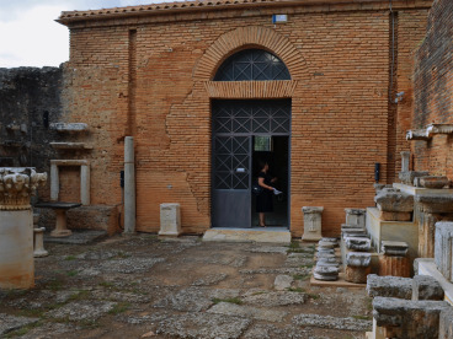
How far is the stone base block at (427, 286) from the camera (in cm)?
315.4
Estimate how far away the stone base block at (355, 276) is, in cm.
612.5
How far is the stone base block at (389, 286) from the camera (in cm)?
354.3
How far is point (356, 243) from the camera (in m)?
6.449
